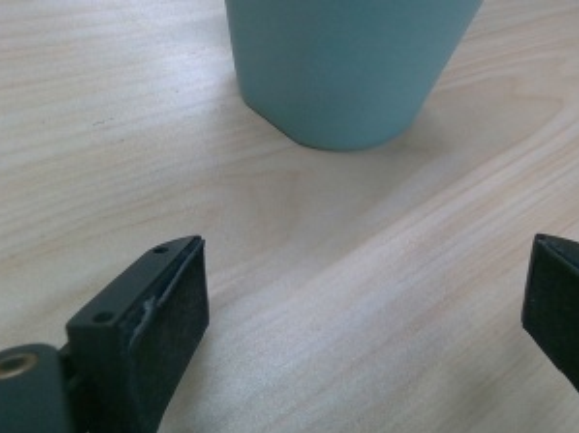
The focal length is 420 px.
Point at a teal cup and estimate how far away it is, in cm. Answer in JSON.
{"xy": [341, 60], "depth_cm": 12.1}
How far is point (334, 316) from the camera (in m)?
0.12
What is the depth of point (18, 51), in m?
0.15
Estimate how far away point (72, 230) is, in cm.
11.6
